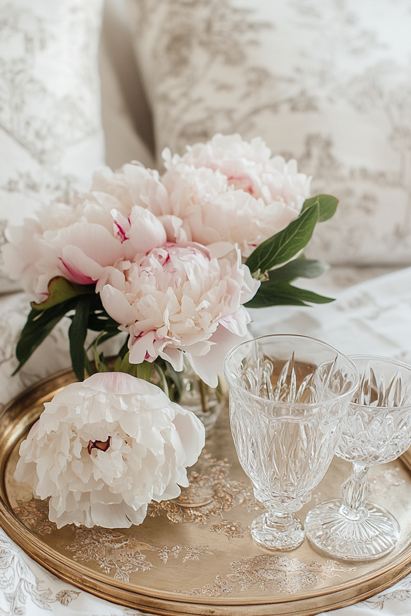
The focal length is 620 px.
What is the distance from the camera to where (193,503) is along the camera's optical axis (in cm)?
52

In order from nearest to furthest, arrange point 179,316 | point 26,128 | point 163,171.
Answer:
point 179,316
point 26,128
point 163,171

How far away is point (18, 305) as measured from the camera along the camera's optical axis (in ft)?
2.41

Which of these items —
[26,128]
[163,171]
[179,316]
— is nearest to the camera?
[179,316]

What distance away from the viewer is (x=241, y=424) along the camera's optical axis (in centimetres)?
47

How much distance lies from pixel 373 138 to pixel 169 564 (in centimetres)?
65

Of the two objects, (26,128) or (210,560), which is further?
(26,128)

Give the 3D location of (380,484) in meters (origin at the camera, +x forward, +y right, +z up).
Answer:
(0.56, 0.16, -0.16)

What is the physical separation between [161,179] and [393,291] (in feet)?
1.48

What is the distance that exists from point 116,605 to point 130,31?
0.97 m

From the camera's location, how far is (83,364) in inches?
20.8

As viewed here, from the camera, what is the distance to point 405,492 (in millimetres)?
554

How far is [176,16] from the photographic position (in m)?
0.94

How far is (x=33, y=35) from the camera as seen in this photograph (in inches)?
31.5

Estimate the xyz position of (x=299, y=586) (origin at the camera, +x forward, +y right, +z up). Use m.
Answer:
(0.44, 0.07, -0.20)

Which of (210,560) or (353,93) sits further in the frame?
(353,93)

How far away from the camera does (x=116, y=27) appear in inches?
42.6

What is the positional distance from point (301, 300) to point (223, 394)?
0.47 ft

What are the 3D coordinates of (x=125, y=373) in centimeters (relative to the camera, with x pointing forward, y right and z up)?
(45, -6, -5)

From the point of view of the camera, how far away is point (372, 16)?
92 cm

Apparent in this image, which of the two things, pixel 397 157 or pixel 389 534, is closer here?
pixel 389 534

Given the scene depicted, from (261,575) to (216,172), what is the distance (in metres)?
0.33

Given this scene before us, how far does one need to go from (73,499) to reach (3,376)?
22 centimetres
